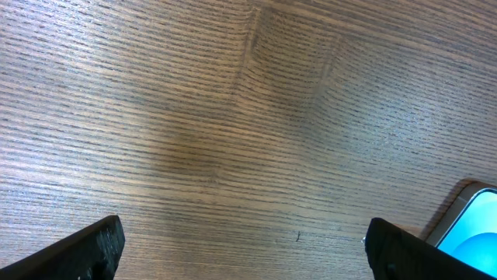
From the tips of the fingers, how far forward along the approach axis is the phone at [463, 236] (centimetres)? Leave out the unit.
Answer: 4.3
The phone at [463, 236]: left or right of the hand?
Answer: right
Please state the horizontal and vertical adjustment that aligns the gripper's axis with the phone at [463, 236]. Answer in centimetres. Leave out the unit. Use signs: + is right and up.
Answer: (13.4, -4.9)
